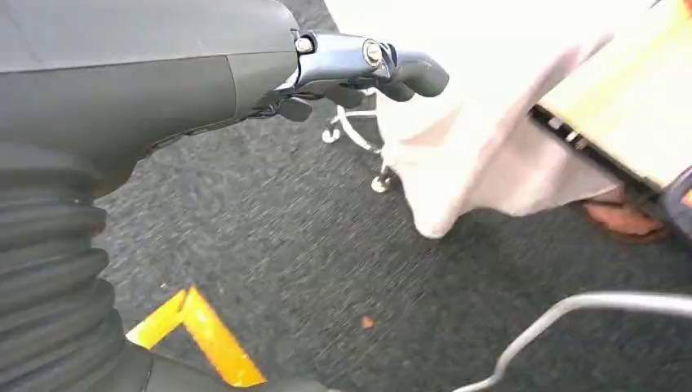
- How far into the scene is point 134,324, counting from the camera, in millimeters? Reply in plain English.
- Point 134,324 sits 824 mm from the camera.
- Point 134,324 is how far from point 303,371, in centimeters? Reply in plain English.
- Point 303,371 and point 134,324 sit about 41.9 cm from each other.
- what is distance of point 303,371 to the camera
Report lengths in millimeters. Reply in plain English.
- Measured from the camera, point 303,371 is 789 mm away.
